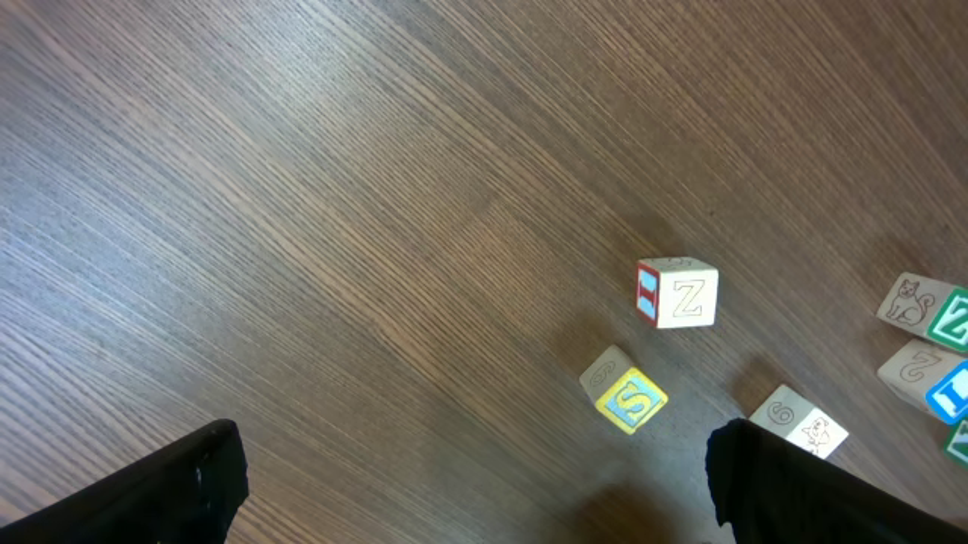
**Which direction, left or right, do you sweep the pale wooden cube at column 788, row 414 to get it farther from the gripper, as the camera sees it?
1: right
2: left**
1: right

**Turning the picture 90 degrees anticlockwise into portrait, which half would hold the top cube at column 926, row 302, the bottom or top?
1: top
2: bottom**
1: top

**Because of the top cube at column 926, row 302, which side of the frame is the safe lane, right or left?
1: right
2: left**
2: left

